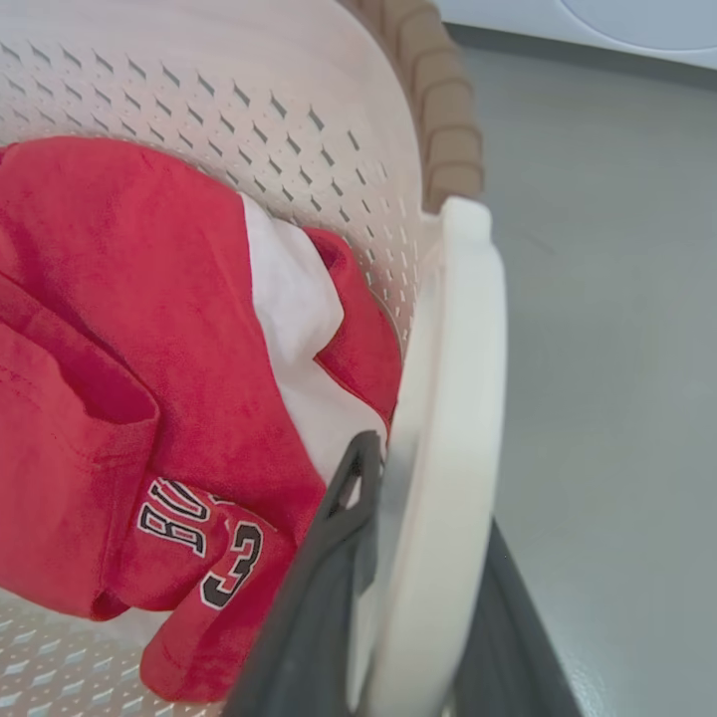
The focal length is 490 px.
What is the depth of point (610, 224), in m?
0.228
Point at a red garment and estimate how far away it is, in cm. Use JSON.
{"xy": [72, 441], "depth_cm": 14.8}
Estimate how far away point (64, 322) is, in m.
0.160
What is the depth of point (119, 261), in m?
0.163
